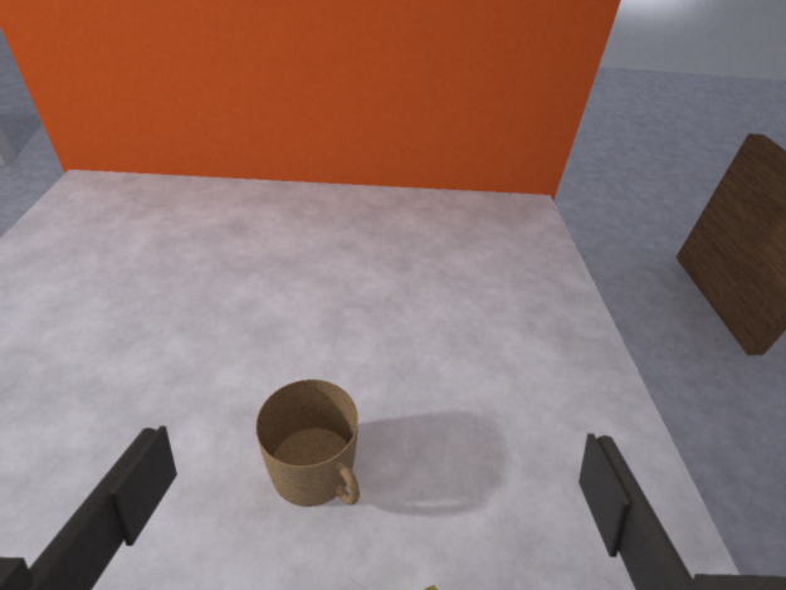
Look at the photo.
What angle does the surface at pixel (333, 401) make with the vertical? about 2 deg
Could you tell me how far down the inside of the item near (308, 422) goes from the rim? about 9 cm
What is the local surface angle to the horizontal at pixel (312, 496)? about 86 deg
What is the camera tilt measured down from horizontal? about 42 deg
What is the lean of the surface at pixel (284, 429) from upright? about 5 deg
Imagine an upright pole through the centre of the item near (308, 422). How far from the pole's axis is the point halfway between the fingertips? about 21 cm
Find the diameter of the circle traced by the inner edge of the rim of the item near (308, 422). about 10 cm
